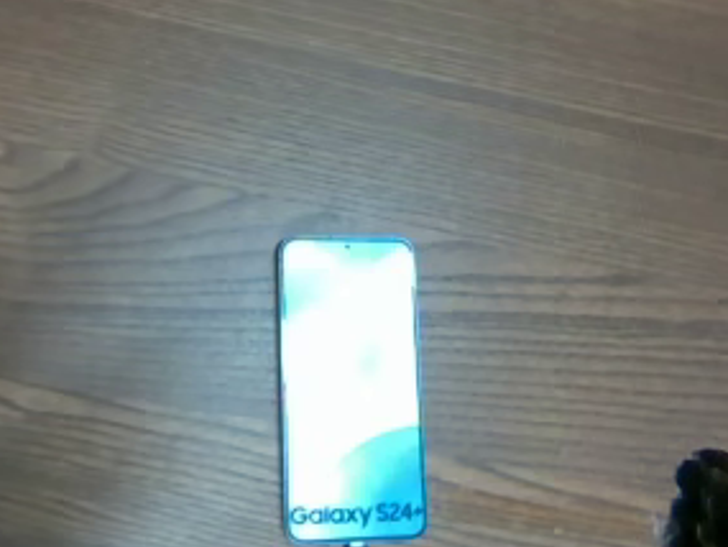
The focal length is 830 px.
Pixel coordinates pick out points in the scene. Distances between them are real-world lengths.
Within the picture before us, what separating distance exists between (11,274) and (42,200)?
0.042 meters

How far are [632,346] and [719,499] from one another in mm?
431

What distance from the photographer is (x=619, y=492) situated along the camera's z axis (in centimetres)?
50.0

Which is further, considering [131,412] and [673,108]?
[673,108]

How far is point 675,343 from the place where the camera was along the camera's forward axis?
52.2cm

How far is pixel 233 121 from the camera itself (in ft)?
1.500

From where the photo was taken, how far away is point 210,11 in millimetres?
460

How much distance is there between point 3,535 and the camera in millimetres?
398

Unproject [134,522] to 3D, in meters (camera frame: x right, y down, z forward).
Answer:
(-0.117, 0.126, 0.418)

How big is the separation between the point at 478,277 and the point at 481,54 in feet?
0.442

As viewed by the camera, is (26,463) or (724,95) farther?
(724,95)

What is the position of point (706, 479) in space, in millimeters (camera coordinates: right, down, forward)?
(37, 22, 100)

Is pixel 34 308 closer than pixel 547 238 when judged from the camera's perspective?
Yes

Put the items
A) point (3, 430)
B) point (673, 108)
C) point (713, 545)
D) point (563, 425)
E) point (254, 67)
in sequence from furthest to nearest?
point (673, 108)
point (563, 425)
point (254, 67)
point (3, 430)
point (713, 545)

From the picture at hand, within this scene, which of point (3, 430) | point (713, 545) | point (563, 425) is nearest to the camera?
point (713, 545)

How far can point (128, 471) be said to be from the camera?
420 mm

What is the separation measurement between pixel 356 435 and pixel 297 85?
19.6 centimetres

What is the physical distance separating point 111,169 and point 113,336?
0.089m

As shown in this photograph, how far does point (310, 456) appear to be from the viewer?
44.1cm

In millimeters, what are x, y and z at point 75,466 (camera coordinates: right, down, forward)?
(-147, 98, 412)

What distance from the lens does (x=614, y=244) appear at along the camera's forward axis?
0.519 metres

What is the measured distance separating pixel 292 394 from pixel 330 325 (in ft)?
0.137

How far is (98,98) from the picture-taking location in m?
0.435
